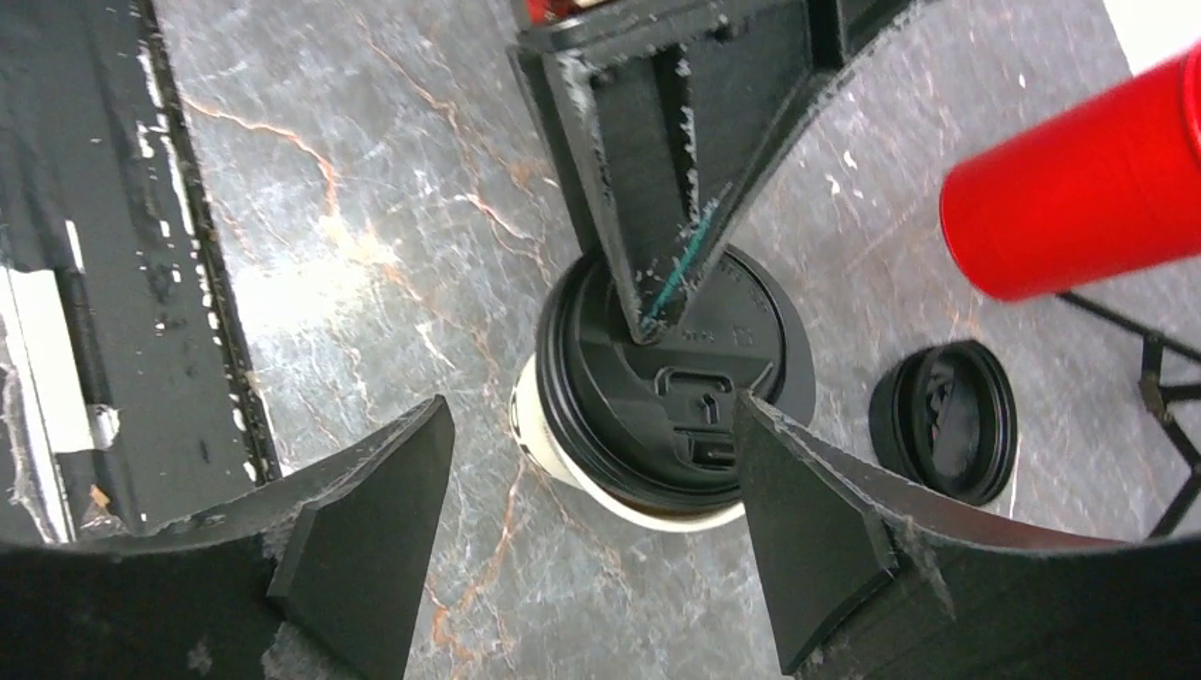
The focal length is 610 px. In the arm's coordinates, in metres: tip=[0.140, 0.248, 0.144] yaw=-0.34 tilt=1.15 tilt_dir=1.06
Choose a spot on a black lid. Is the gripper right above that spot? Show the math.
Black lid: at (636, 397)
Where the gripper would land: (568, 418)
Error right in the picture ≈ 0.017 m
Error up in the picture ≈ 0.006 m
Picture right, in the arm's axes = (cos(yaw), sin(yaw)) = (cos(-0.34), sin(-0.34)) = (0.943, -0.333)
Picture up, in the arm's axes = (-sin(yaw), cos(yaw)) = (0.333, 0.943)
Move = error right * picture right + error up * picture up = 0.017 * (0.943, -0.333) + 0.006 * (0.333, 0.943) = (0.018, 0.000) m
Target = tip + move = (0.140, 0.248) + (0.018, 0.000) = (0.158, 0.248) m
Length of the move = sqrt(0.018^2 + 0.000^2) = 0.018 m
Lined up (within 0.02 m)? 0.018 < 0.02, so yes
